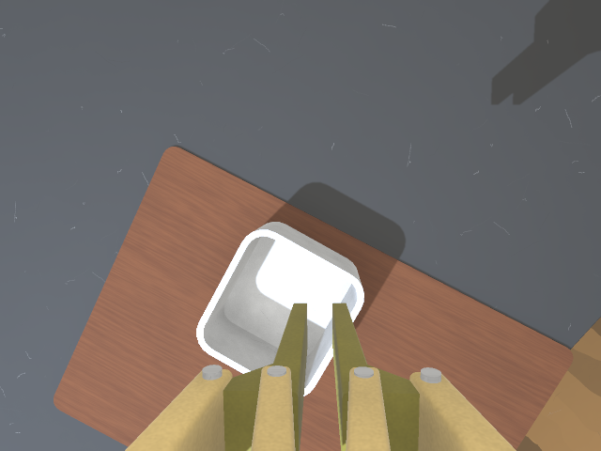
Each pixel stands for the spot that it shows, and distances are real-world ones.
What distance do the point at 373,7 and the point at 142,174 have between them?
0.859 ft

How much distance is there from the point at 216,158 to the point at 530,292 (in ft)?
1.042

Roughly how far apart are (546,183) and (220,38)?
32.3 cm

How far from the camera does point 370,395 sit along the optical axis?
81 mm

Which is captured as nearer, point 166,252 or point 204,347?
point 204,347

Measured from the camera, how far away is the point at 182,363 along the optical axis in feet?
1.299

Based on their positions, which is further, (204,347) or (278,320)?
(278,320)

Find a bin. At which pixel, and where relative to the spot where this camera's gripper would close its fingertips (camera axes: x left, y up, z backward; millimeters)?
[272, 297], offset (34, -30, -225)

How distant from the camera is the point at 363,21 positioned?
352mm

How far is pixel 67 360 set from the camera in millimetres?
408

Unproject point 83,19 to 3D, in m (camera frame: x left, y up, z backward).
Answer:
(0.204, 0.193, -0.371)

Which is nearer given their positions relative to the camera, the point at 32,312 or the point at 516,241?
the point at 516,241

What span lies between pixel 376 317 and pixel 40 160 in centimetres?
36.0

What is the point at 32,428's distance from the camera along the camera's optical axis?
0.419m

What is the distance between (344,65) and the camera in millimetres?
357

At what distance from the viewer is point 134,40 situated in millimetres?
369

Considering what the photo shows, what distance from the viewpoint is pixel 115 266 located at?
0.391 meters

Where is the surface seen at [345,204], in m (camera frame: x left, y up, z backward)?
(-0.042, 0.020, -0.370)
